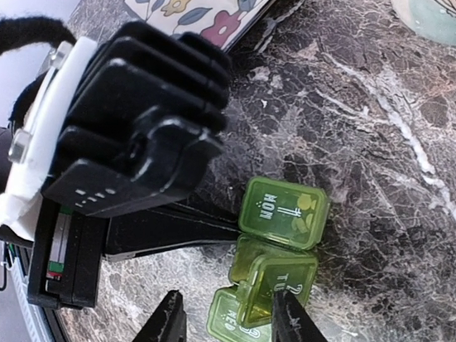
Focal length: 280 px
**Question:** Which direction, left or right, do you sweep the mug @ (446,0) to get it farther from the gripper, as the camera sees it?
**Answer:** right

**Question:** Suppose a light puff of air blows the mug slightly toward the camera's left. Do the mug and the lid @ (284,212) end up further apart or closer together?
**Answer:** closer together

